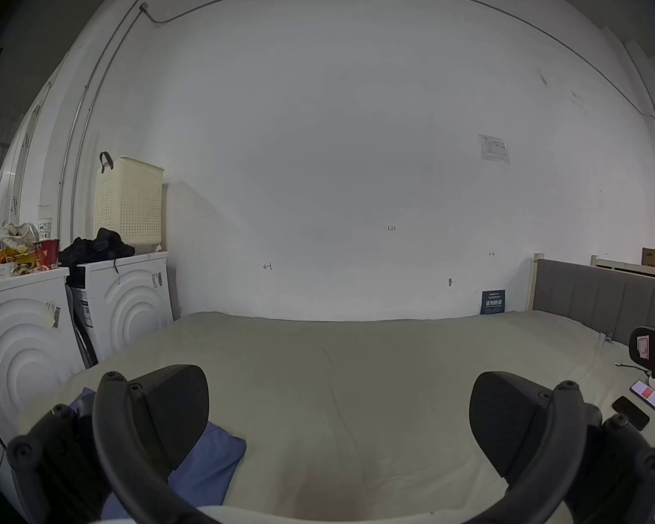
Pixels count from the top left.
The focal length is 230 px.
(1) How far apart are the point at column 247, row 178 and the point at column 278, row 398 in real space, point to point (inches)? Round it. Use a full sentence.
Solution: A straight line from the point at column 247, row 178 to the point at column 278, row 398 would be 42 inches long.
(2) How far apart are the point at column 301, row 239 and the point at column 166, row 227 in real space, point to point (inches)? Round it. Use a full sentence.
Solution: A straight line from the point at column 301, row 239 to the point at column 166, row 227 would be 35 inches long.
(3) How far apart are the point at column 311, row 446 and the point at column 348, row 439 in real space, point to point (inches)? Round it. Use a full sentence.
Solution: A straight line from the point at column 311, row 446 to the point at column 348, row 439 would be 3 inches long.
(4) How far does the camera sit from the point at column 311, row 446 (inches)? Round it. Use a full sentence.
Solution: The range from the camera to the point at column 311, row 446 is 15 inches.
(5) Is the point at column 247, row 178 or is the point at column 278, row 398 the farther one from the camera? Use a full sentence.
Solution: Between the point at column 247, row 178 and the point at column 278, row 398, the one lying at greater depth is the point at column 247, row 178.
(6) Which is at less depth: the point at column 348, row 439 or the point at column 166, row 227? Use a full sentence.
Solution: Looking at the point at column 348, row 439 and the point at column 166, row 227, the camera sits closer to the point at column 348, row 439.
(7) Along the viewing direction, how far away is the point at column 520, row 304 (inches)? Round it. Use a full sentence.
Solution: The point at column 520, row 304 has a depth from the camera of 44 inches.
